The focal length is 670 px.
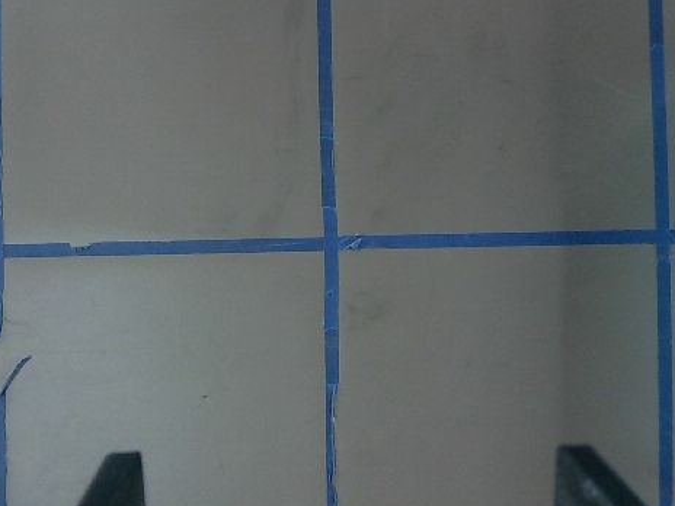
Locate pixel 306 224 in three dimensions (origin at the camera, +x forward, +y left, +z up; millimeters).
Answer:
(490, 23, 21)

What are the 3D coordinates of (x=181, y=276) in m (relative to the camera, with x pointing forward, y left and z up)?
(0.490, 0.115, -0.018)

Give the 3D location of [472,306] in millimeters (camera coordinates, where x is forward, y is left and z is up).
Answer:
(497, -97, -38)

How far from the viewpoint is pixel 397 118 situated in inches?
19.21

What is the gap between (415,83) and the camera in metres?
0.487

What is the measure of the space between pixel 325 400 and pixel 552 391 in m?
0.164

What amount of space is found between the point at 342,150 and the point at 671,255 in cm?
24.8

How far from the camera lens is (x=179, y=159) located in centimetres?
48.5

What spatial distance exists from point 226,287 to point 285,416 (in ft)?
0.342

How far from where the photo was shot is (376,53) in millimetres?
485

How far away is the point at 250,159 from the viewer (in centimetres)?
48.7

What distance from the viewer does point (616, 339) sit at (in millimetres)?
501

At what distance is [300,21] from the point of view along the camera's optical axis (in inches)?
18.97

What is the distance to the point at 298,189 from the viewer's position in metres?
0.489

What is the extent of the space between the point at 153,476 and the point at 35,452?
89 mm

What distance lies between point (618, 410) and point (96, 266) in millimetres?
394

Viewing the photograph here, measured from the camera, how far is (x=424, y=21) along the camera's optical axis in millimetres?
484

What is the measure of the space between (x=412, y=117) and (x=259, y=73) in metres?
0.116
